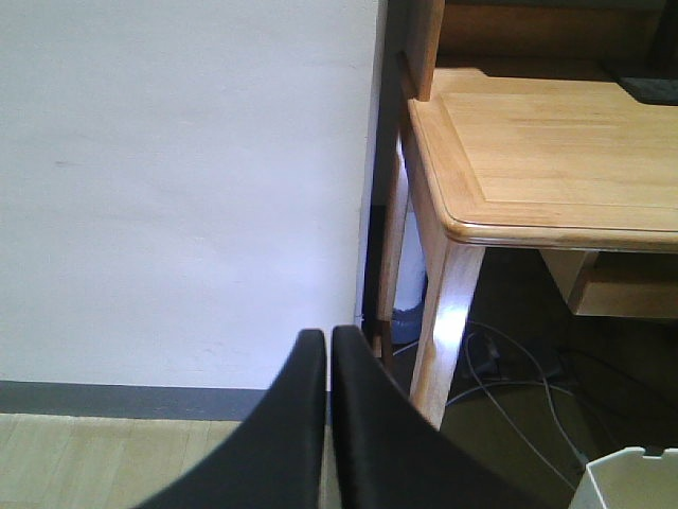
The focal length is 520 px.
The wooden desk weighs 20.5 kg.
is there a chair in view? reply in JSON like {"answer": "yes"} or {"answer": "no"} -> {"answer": "no"}
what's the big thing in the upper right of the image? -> It's a wooden desk.
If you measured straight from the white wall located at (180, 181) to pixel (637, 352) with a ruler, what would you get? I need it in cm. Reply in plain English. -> Best guess: 124.1 cm.
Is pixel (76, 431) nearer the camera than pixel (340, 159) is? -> No
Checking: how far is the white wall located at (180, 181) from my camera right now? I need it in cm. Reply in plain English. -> That's 80.9 cm.
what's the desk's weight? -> The desk weighs 20.5 kg.
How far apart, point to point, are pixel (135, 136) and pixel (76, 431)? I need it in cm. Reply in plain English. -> Close to 69.3 cm.
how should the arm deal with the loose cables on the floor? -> steer clear, don't snag or pull
